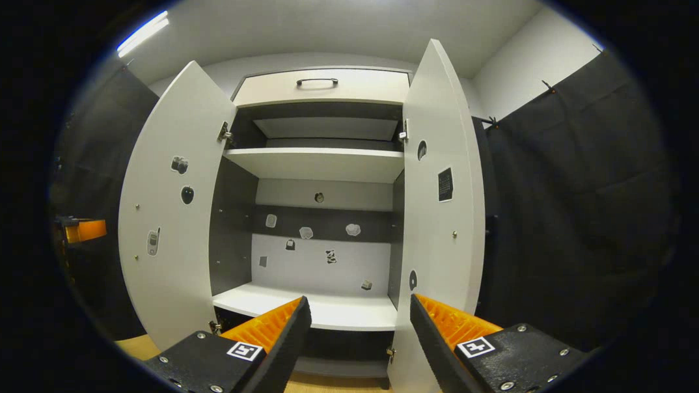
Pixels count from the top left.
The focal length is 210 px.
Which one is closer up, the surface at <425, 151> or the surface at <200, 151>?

The surface at <425, 151>.

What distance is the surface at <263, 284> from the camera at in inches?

Approximately 27.3 inches.

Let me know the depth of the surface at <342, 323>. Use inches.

Approximately 17.1 inches.

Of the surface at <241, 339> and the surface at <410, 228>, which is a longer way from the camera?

The surface at <410, 228>.

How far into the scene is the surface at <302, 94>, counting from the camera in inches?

Approximately 20.0 inches.

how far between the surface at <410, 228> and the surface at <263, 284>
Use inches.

Approximately 24.7 inches.

